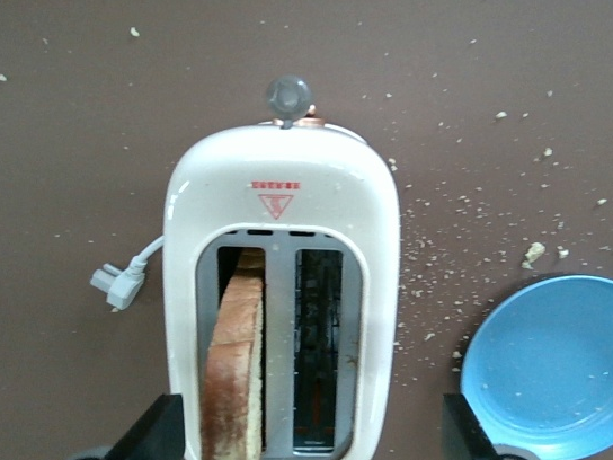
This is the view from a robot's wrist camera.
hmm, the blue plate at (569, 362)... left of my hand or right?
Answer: Right
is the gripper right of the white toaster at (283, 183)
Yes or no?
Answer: Yes
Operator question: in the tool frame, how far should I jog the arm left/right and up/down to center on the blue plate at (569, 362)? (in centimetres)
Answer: Right 23.4 centimetres, down 8.3 centimetres
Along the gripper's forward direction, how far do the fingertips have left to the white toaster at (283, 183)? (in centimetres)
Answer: About 5.9 centimetres
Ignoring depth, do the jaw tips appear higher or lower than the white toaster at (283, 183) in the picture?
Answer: Lower
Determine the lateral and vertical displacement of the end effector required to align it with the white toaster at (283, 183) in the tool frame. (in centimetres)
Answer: Left 1.9 centimetres, up 8.4 centimetres
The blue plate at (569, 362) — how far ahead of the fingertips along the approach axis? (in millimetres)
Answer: About 256 millimetres
